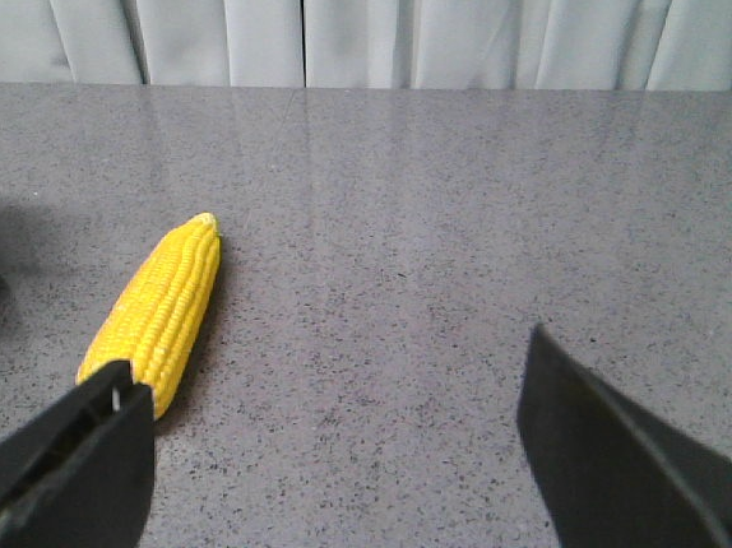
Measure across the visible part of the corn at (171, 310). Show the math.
True span ≈ 4.6 cm
Edges: (125, 290), (199, 323)
Span in pixels = √((199 − 125)² + (323 − 290)²) = 81 px
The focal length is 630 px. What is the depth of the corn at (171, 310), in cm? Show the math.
Depth = focal length × true span / span in pixels = 630 × 4.6 / 81 = 35.8 cm
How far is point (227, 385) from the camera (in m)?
0.36
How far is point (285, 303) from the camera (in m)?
0.42
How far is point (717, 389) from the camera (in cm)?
35.2
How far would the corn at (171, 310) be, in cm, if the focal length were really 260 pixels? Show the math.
Depth = focal length × true span / span in pixels = 260 × 4.6 / 81 = 14.8 cm
